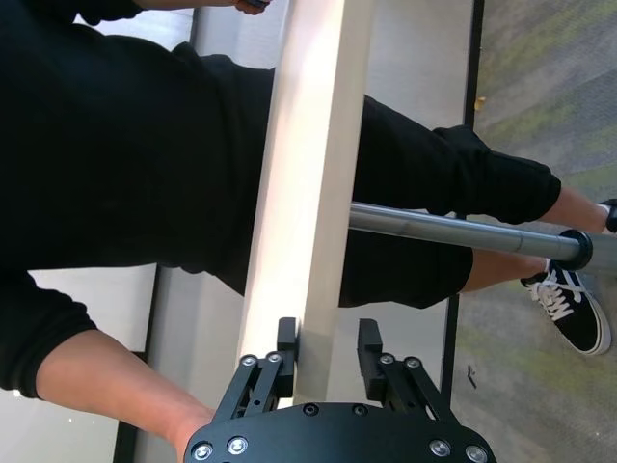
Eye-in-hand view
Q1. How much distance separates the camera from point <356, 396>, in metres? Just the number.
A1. 1.23

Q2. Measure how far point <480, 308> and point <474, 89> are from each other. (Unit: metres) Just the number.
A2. 0.78

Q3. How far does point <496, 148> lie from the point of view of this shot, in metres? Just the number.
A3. 1.22

